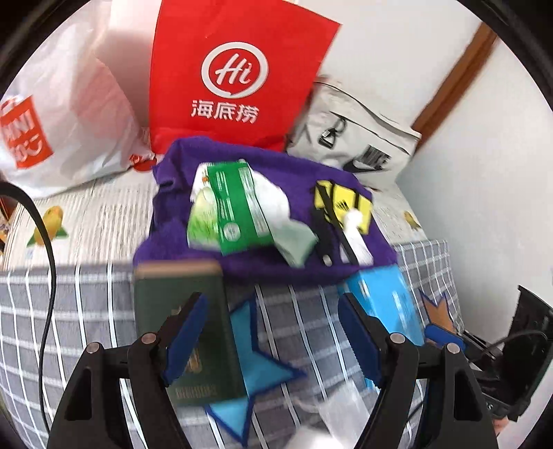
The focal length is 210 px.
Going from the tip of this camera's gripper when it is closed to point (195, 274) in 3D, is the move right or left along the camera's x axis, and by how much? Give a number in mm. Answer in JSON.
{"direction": "left", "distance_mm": 63}

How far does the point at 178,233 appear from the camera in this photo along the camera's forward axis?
21.1 cm

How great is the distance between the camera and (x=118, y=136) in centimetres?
20.8

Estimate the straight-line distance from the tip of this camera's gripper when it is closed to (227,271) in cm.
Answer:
8.5

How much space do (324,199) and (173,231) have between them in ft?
0.72

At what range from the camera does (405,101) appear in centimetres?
43.6

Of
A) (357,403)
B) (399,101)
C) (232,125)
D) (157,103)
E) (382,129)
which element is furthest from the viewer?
(399,101)

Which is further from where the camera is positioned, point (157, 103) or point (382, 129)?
point (382, 129)

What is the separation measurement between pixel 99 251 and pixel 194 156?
192 millimetres

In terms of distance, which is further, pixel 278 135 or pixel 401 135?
pixel 401 135

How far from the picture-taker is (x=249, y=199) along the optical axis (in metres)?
0.24

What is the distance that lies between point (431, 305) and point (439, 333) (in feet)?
0.76

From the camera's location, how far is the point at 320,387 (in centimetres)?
20.0

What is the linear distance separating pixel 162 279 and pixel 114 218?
0.486 ft

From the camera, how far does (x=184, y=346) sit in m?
0.08

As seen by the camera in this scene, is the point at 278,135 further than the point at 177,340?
Yes

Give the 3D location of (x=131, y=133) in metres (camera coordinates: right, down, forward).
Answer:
(-0.210, -0.159, 0.234)

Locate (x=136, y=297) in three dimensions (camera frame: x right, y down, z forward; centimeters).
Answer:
(-10.7, 4.6, 13.8)

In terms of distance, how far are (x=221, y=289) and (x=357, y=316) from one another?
0.379 feet

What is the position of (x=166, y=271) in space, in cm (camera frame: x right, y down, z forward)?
(-8.7, 2.6, 15.6)

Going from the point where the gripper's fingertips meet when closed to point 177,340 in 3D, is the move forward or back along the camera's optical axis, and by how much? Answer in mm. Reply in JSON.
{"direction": "back", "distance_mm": 58}

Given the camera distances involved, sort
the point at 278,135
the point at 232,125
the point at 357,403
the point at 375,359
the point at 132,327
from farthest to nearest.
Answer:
the point at 278,135
the point at 232,125
the point at 357,403
the point at 132,327
the point at 375,359

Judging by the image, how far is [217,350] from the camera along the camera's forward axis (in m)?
0.14

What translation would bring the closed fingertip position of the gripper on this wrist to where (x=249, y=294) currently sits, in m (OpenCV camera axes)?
(-0.026, 0.027, 0.102)

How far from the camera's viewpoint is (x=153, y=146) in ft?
0.92

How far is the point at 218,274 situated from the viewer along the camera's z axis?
17.4 cm

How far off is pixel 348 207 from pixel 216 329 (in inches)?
11.28
